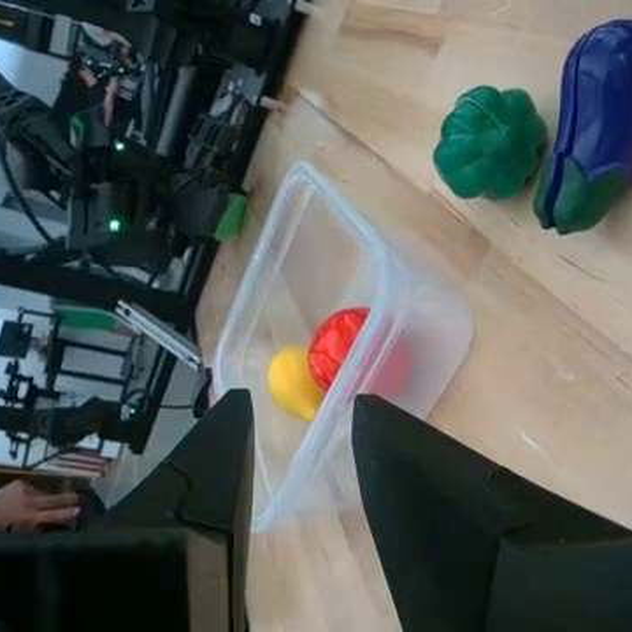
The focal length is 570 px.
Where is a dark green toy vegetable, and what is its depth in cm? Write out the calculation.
Pixel: (492, 132)
Edge pixels: (487, 197), (492, 88)
Size in pixels = sqrt((492 - 487)^2 + (197 - 88)^2) = 109 px
True size: about 4.6 cm
Distance = focal length * true size / size in pixels = 570 * 4.6 / 109 = 24.1 cm
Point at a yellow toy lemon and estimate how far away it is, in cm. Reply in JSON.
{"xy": [297, 394], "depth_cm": 36.9}
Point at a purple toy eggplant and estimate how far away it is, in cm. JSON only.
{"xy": [620, 67], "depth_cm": 19.3}
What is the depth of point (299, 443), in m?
0.42
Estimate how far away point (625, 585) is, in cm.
4.3
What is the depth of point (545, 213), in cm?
21.5
